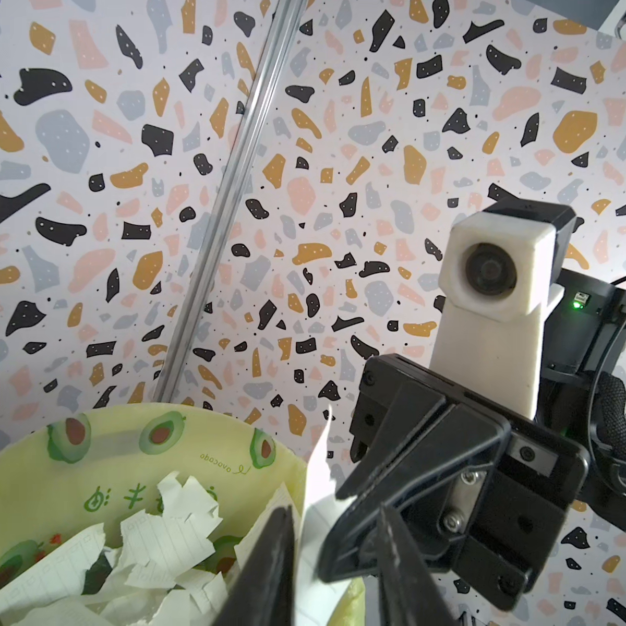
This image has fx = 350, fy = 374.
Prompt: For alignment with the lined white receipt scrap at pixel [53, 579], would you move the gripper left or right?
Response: Left!

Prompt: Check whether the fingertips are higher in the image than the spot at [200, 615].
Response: Yes.

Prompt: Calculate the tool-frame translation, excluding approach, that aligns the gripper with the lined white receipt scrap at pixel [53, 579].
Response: The alignment correction needed for the lined white receipt scrap at pixel [53, 579] in the gripper's own frame is 220 mm to the left and 198 mm down.

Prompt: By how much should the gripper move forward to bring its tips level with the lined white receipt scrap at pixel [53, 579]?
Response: The lined white receipt scrap at pixel [53, 579]: 97 mm.

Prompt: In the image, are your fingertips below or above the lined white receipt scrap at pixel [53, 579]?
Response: In the image, the fingertips are above the lined white receipt scrap at pixel [53, 579].

